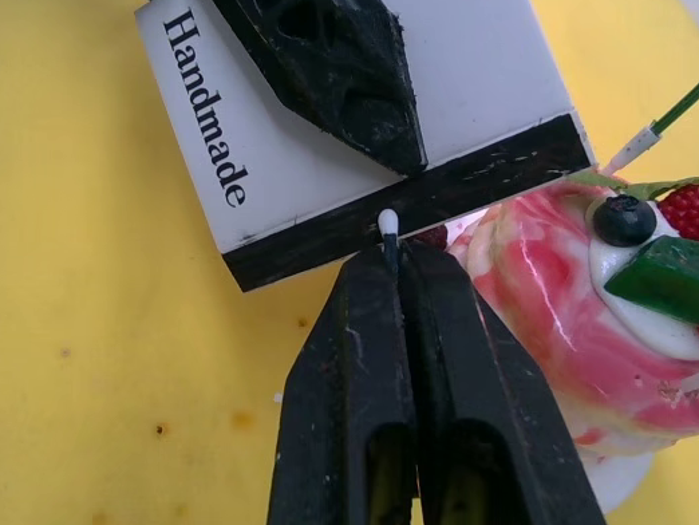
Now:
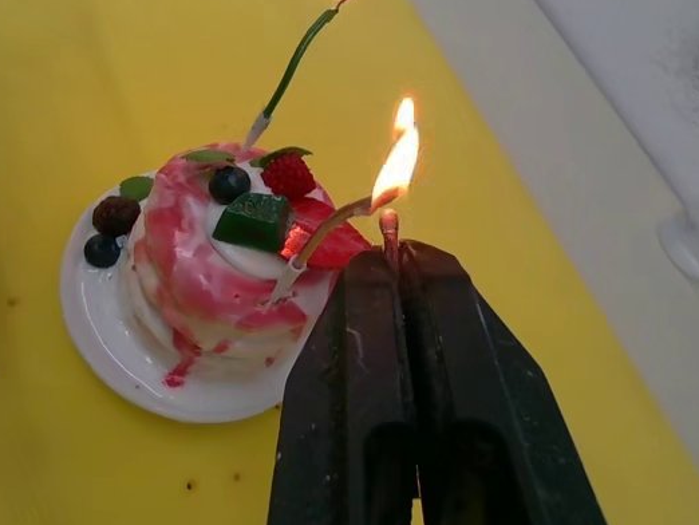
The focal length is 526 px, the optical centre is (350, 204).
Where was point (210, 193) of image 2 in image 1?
[594, 229]
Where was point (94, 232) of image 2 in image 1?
hidden
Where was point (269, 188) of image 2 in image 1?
[677, 230]
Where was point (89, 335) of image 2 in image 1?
hidden
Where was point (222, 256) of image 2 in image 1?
[617, 317]
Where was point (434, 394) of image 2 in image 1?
on the gripper
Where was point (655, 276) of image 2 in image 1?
out of view
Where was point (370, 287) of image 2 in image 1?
on the gripper
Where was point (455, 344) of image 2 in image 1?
on the gripper
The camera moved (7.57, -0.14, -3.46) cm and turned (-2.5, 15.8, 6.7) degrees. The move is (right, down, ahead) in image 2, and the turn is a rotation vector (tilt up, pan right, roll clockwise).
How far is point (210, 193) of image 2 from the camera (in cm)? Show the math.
Same point in image 1: (594, 229)
Lens distortion: small
With the camera's turn undone = (594, 229) rotated by (2.5, -15.8, -6.7) degrees = (434, 187)
Shift in x = 434 − 210 = 224 px
Pixels from centre = 434 − 350 = 84 px
Depth = (focal length × move right − pixels from centre × move ahead) / shift = (526 × 7.57 − 84 × (-3.46)) / 224 = (3981.82 − (-290.64)) / 224 = 4272.46 / 224 = 19.1 cm
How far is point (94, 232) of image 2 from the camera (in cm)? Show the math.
Same point in image 1: hidden, so can't triangulate
Estimated depth ≈ 22.4 cm
